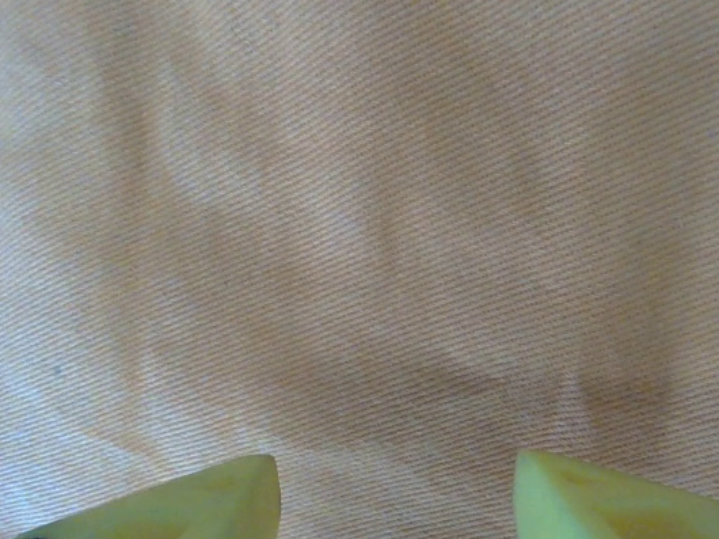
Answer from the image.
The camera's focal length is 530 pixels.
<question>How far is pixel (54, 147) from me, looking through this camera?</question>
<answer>12.6 centimetres</answer>
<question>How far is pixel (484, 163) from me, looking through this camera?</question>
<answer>9.7 centimetres</answer>
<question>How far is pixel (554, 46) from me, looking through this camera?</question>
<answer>9.0 centimetres</answer>
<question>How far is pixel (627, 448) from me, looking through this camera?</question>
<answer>9.7 centimetres</answer>
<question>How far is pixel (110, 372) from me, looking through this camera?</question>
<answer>13.2 centimetres</answer>
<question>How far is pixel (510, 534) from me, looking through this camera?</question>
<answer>10.7 centimetres</answer>
